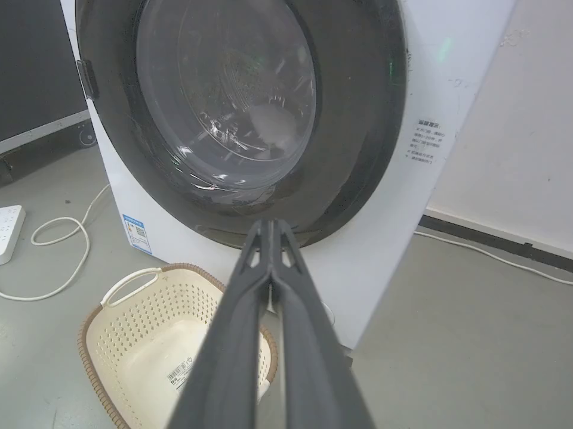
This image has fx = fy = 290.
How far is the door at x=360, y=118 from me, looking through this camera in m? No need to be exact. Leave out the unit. 0.30
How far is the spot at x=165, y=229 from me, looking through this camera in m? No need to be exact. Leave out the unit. 0.63
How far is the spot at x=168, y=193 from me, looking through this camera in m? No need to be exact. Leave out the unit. 0.50
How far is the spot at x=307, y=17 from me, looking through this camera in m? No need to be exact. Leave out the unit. 0.29
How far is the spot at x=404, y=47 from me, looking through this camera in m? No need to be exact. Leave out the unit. 0.26
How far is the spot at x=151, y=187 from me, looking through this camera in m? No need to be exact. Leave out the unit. 0.51
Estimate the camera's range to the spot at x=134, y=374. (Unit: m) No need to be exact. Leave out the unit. 0.53
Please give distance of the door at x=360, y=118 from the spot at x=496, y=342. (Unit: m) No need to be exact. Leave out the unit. 0.67
